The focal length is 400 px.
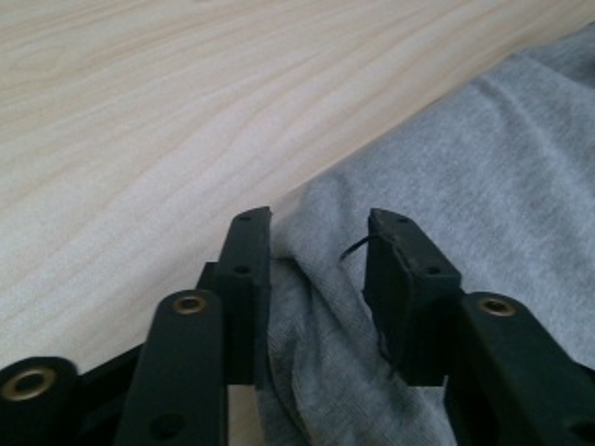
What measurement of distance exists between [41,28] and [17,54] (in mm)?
17

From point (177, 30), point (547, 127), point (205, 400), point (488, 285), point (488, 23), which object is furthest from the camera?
point (488, 23)

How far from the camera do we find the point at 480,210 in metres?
0.122

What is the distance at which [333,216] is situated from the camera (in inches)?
4.04

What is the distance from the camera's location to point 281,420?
0.092 m

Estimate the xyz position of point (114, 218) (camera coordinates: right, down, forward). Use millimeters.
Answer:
(-62, -2, 133)

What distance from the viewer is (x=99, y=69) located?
158 mm

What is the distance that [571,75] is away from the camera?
0.166 meters

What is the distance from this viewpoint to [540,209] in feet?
0.417

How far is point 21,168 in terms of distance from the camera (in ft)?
0.437

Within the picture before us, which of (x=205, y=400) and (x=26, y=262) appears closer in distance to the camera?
(x=205, y=400)

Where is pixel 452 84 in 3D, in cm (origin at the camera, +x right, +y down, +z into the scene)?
(7.7, -6.9, 20.3)

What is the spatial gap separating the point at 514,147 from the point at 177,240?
120 mm

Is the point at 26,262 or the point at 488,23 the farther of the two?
the point at 488,23

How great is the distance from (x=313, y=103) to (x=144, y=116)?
2.79 inches

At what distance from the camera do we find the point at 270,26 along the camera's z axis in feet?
0.630

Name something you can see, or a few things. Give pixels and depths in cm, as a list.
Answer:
- folded grey garment [525, 214]: 12.6 cm

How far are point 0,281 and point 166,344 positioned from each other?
9.0cm
